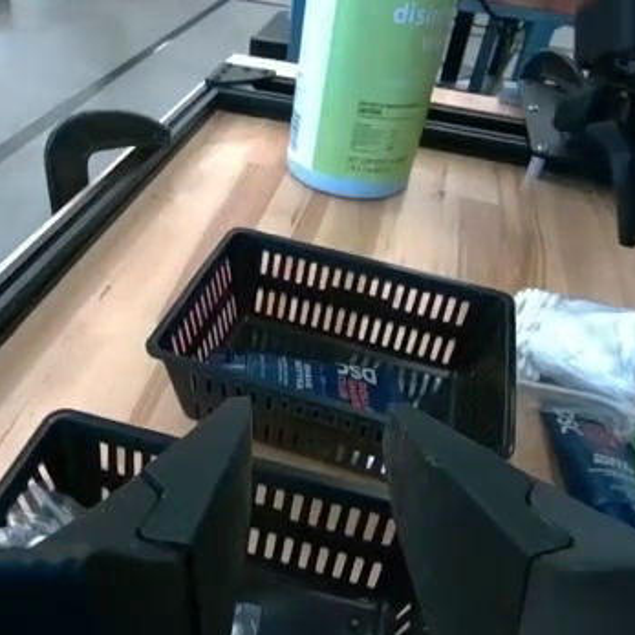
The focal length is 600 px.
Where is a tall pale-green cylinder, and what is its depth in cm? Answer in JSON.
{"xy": [374, 39], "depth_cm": 40.9}
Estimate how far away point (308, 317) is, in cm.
34.7
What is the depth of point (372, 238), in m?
0.447
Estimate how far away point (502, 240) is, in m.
0.459
